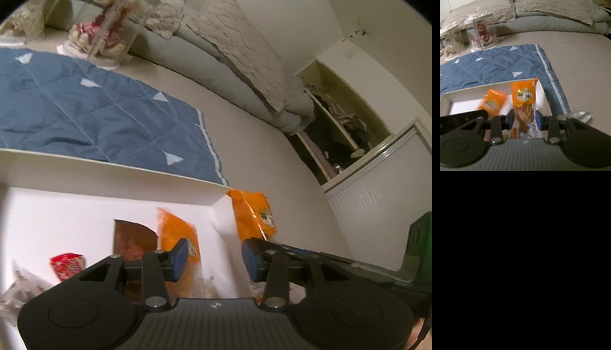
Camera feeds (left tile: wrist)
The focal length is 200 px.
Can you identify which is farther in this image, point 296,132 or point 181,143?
point 296,132

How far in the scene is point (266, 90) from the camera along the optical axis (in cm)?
90.5

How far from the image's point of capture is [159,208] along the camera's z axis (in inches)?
10.14

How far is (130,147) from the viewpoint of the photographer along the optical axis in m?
0.28

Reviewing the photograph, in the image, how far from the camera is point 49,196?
157mm

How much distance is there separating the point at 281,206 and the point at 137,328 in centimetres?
60.2

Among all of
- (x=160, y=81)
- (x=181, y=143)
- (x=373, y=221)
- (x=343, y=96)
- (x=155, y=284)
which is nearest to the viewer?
(x=155, y=284)

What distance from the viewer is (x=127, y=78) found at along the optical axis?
0.36 metres

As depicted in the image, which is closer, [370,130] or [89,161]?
[89,161]

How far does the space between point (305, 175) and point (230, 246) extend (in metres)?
0.98

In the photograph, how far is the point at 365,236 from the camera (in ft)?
3.14

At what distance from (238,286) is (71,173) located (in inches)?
10.07

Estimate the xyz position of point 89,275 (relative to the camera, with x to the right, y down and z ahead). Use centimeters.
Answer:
(-5.8, 3.6, 7.4)

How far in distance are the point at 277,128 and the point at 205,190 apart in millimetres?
1166

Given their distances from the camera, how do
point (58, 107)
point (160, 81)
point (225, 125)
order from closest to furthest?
point (58, 107), point (160, 81), point (225, 125)

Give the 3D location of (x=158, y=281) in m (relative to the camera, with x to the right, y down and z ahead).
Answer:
(-0.023, 0.035, 0.075)

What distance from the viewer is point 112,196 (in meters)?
0.21

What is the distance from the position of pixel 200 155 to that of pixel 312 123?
1318 millimetres

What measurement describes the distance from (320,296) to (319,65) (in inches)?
68.50

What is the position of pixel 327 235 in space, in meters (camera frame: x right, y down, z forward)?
(0.510, 0.177, 0.806)

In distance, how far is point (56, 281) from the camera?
123 millimetres

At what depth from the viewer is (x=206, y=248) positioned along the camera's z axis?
0.916ft

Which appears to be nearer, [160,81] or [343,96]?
[160,81]
